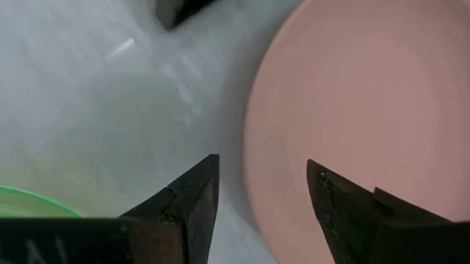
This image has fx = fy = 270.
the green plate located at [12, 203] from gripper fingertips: 0.116 meters.
